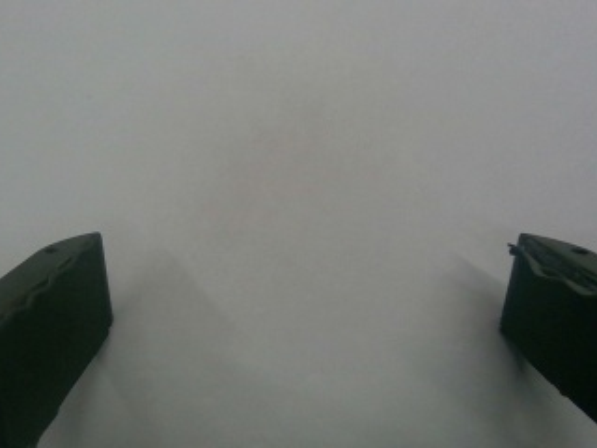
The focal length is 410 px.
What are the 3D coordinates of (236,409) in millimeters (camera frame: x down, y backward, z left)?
(41, -89, 14)

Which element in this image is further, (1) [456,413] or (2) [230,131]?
(2) [230,131]

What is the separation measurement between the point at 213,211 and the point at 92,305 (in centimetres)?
4.1

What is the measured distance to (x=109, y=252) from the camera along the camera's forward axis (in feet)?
0.34

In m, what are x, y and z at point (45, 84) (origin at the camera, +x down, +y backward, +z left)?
(-0.045, -0.124, 0.081)

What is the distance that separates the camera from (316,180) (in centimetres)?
11.5

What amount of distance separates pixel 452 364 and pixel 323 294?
0.03m

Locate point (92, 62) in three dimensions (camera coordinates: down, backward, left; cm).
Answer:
(-5.4, -12.9, 6.8)

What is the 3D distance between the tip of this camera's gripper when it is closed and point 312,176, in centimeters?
2.0

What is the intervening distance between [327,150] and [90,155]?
0.07 metres

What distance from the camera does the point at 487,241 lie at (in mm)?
111

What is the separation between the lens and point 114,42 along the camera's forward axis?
134mm

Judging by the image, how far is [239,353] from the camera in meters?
0.09

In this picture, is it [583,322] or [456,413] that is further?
[456,413]

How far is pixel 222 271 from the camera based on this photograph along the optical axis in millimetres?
102

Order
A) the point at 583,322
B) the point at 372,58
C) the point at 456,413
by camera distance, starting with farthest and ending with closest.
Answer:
1. the point at 372,58
2. the point at 456,413
3. the point at 583,322

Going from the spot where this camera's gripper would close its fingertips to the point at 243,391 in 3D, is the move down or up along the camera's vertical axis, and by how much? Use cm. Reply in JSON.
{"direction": "down", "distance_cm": 3.1}

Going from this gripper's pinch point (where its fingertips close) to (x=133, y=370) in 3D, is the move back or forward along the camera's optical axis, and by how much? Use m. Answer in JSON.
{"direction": "back", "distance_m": 0.022}

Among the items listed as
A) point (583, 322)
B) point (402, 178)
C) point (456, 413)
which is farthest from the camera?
point (402, 178)

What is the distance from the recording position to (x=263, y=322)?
9.8cm

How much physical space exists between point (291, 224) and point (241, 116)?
0.129 ft

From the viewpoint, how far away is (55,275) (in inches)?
2.53

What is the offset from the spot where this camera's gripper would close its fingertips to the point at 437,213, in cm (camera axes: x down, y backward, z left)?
(-0.9, 0.0, -3.7)

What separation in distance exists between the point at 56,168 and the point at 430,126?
4.34 inches

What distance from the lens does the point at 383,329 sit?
0.10 meters

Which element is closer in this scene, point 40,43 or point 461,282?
point 461,282
